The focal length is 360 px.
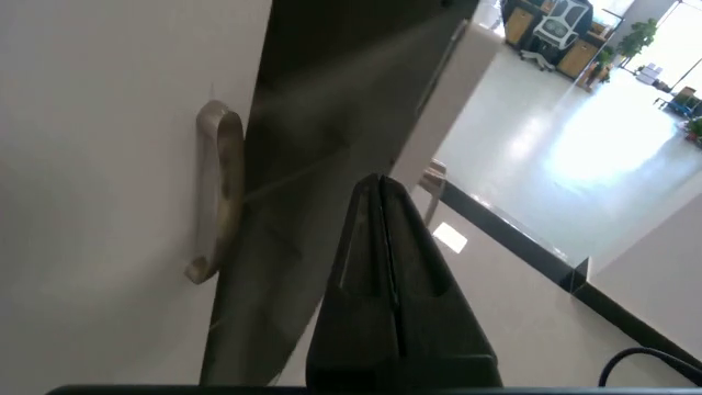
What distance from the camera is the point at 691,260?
110.3 centimetres

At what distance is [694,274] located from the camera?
111.2 centimetres

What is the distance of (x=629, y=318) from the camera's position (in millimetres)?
1244
